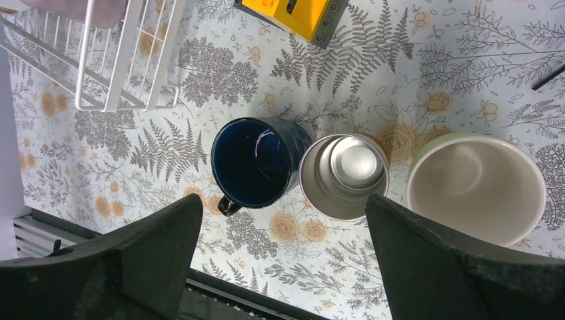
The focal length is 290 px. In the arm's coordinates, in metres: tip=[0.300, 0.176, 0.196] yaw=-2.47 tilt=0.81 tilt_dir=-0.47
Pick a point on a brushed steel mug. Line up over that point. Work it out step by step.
Brushed steel mug: at (344, 163)
Going straight down, the gripper lands at: (355, 155)
Offset right in the picture ≈ -0.013 m
Offset up in the picture ≈ -0.010 m
Picture right, in the arm's axes = (cos(yaw), sin(yaw)) = (cos(-2.47), sin(-2.47)) = (-0.783, -0.622)
Picture up, in the arm's axes = (-sin(yaw), cos(yaw)) = (0.622, -0.783)
Move = offset right · picture right + offset up · picture up = -0.013 · (-0.783, -0.622) + (-0.010) · (0.622, -0.783) = (0.004, 0.016) m
Target = tip + move = (0.300, 0.176) + (0.004, 0.016) = (0.304, 0.192) m
Length of the move = √(0.004² + 0.016²) = 0.016 m
Lined up to begin with (within 0.02 m)? 0.016 < 0.02, so yes
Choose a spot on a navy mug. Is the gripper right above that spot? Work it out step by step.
Navy mug: at (260, 146)
Going straight down, the gripper lands at: (355, 155)
Offset right in the picture ≈ -0.115 m
Offset up in the picture ≈ 0.008 m
Picture right, in the arm's axes = (cos(yaw), sin(yaw)) = (cos(-2.47), sin(-2.47)) = (-0.783, -0.622)
Picture up, in the arm's axes = (-sin(yaw), cos(yaw)) = (0.622, -0.783)
Move = offset right · picture right + offset up · picture up = -0.115 · (-0.783, -0.622) + 0.008 · (0.622, -0.783) = (0.095, 0.065) m
Target = tip + move = (0.300, 0.176) + (0.095, 0.065) = (0.395, 0.241) m
Length of the move = √(0.095² + 0.065²) = 0.115 m
Lined up (within 0.02 m)? 0.115 ≥ 0.02, so no
